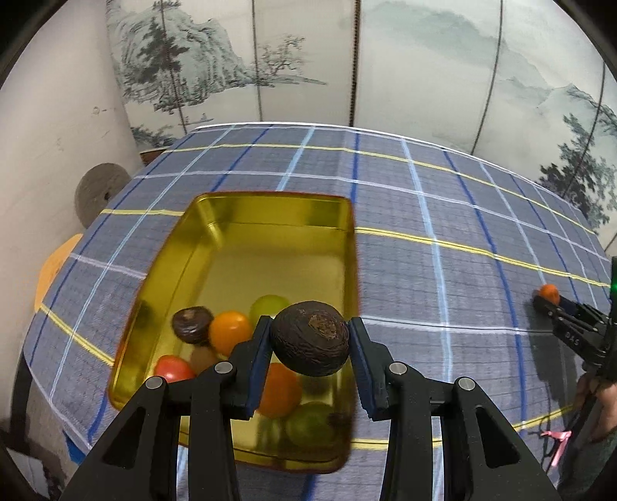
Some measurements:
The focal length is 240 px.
depth of the spot at x=121, y=287
Tell me briefly.
Answer: Maybe 22.0 cm.
From the camera's point of view, is the spot at x=324, y=121 more than 200 cm away?
Answer: Nope.
The spot at x=326, y=184 is less than 60 cm from camera, true?
Answer: Yep.
